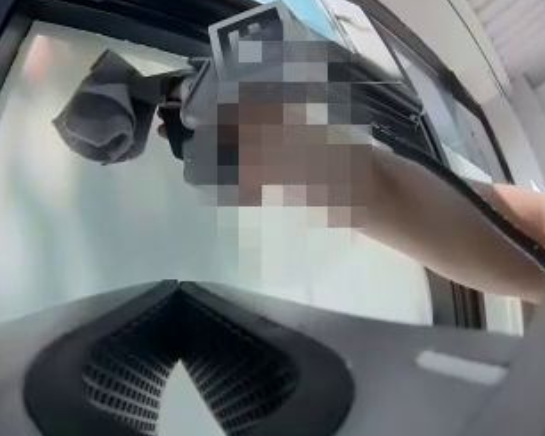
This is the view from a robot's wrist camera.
Say the depth of pixel x=260, y=95. (Unit: millimetres) -> 183
How far away from the viewer does pixel x=211, y=328 sit? (Unit: millimetres) -> 94
Would you say pixel x=79, y=314 or pixel x=193, y=339 is farther from the camera? -> pixel x=193, y=339
I want to know how far pixel x=211, y=328 is from pixel x=260, y=95. (Unit: millimetres) -> 155
What depth would a depth sensor at the camera report for pixel x=202, y=210? (Unit: millimetres) -> 304
Along the viewing direction, how far away is pixel x=15, y=34? (Unit: millimetres) -> 149
